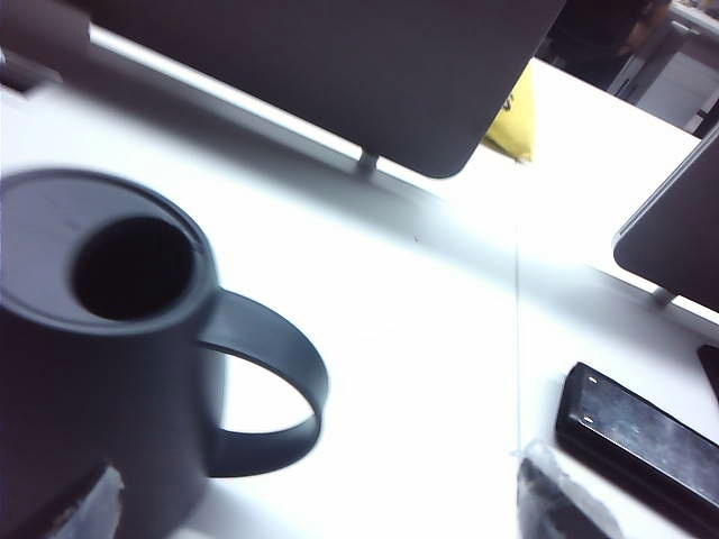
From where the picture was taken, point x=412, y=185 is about 62 centimeters away.
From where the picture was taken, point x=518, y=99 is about 77 centimeters away.
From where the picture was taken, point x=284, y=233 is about 48 centimeters away.
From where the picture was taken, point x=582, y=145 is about 91 centimeters away.
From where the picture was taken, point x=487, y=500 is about 36 centimeters away.
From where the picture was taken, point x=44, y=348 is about 17 centimeters away.
